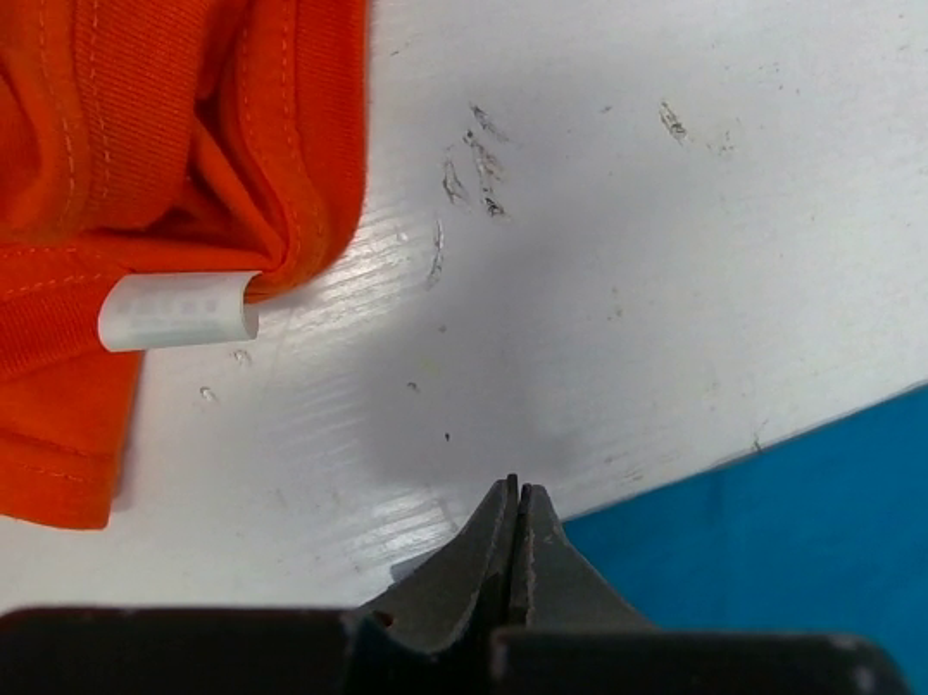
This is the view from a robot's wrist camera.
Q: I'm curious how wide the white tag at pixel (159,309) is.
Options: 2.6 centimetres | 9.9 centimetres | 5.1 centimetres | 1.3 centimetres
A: 1.3 centimetres
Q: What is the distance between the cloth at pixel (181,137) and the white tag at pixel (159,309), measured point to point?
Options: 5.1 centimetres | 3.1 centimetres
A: 3.1 centimetres
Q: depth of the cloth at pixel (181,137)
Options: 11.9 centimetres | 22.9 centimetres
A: 11.9 centimetres
